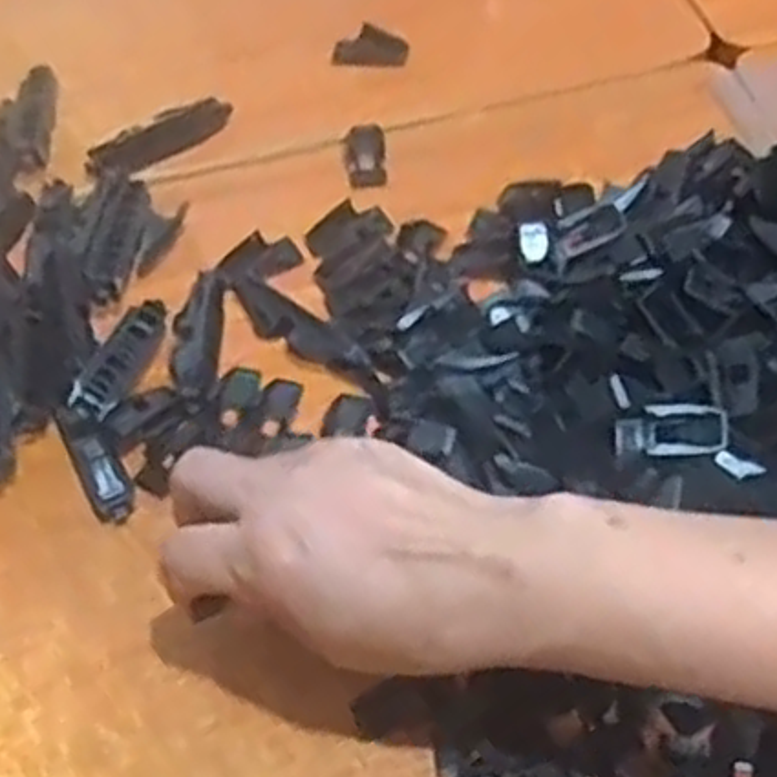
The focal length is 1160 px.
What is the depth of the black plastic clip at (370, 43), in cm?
63.1
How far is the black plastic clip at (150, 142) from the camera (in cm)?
60.0
